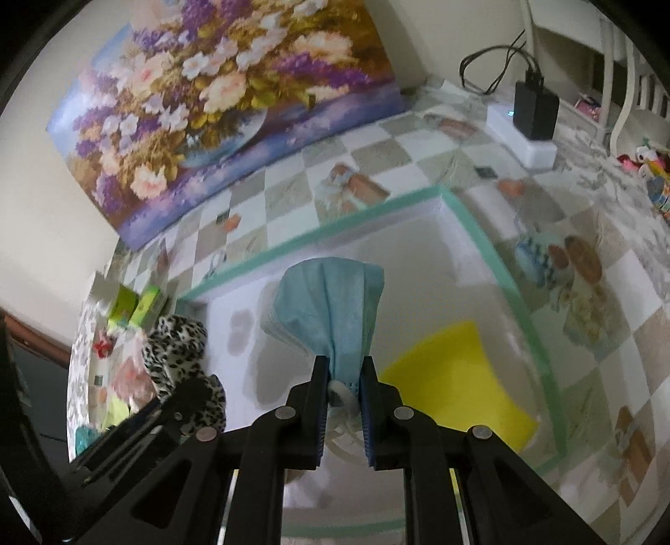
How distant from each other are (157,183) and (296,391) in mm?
454

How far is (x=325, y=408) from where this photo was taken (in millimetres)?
90

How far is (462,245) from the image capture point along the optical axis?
0.642 feet

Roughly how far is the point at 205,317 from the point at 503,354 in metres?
0.283

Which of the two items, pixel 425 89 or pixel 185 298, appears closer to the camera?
pixel 185 298

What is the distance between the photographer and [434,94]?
323mm

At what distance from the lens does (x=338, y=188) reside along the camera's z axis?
274 millimetres

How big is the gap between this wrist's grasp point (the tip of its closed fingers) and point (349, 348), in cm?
2.4

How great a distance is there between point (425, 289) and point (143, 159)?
475mm

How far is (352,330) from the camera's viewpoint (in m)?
0.113

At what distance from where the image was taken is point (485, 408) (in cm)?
11.9

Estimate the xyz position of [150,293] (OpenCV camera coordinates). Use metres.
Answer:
(-0.264, -0.003, 0.289)

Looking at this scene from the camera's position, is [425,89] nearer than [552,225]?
No

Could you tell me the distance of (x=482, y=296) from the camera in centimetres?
17.4

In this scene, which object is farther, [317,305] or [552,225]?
[552,225]

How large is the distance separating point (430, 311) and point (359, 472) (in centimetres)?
12.9

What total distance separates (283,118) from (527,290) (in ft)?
1.242

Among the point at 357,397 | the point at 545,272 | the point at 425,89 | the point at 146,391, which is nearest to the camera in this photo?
the point at 357,397

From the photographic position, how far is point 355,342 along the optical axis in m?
0.110

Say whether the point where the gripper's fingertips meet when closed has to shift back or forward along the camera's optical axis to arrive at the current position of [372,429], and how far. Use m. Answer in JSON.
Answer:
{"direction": "back", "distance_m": 0.058}

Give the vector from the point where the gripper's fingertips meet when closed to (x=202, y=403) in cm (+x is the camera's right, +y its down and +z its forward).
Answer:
(-8.9, 3.2, 0.9)

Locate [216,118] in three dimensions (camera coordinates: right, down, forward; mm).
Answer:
(-186, -268, 289)

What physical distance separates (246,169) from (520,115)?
0.399 metres

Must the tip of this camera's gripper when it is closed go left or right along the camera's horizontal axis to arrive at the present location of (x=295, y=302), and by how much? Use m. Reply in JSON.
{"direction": "left", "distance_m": 0.023}

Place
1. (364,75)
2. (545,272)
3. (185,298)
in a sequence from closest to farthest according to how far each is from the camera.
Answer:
(545,272)
(185,298)
(364,75)

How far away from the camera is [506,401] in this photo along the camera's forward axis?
0.116m

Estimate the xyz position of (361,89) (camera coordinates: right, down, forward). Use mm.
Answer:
(32, -305, 292)
